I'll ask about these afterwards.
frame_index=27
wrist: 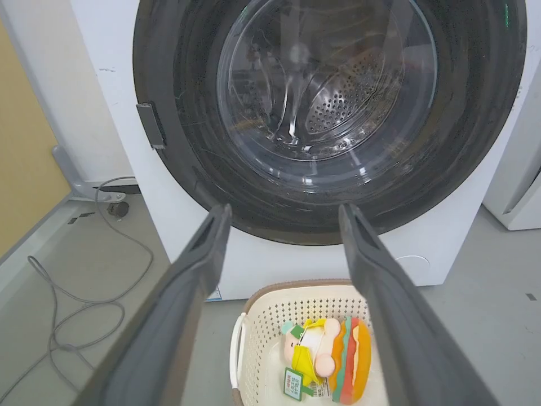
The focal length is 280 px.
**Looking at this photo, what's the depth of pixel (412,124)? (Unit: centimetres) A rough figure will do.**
approximately 41 cm

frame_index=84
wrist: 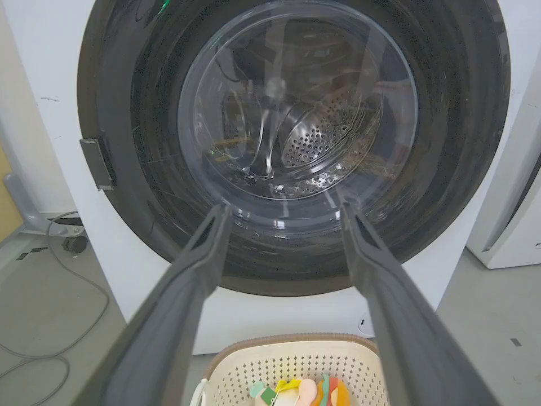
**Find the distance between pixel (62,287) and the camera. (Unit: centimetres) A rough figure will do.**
approximately 81 cm

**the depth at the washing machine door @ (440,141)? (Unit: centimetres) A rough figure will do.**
approximately 33 cm

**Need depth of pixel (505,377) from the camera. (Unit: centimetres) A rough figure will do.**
approximately 52 cm

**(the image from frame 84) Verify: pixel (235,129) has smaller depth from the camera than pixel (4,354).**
yes

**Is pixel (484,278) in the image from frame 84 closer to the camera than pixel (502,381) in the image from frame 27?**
no

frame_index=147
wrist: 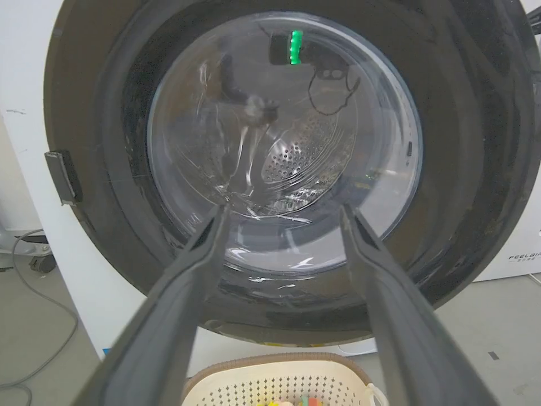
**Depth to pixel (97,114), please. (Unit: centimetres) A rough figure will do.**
approximately 30 cm

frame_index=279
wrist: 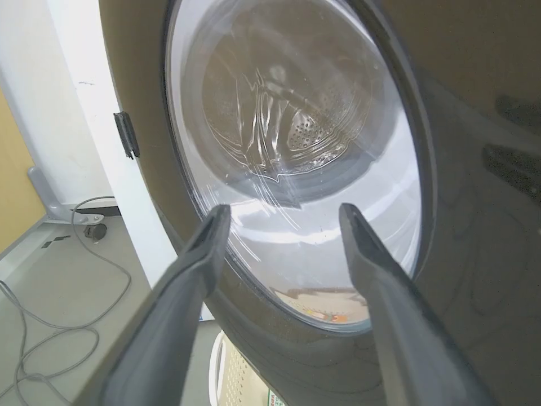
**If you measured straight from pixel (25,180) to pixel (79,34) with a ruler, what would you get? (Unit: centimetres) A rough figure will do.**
approximately 82 cm

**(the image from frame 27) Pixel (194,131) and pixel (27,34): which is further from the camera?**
pixel (27,34)

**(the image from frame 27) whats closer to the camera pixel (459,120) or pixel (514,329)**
pixel (459,120)

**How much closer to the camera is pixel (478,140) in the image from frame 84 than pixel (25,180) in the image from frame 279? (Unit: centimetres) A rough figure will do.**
61 cm

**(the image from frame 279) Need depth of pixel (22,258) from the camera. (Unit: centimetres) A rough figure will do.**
approximately 92 cm

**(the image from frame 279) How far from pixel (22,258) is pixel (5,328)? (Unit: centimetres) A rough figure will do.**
approximately 29 cm

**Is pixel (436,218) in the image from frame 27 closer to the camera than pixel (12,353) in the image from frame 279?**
yes

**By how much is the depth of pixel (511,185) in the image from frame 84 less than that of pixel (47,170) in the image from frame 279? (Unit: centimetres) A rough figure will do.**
34 cm

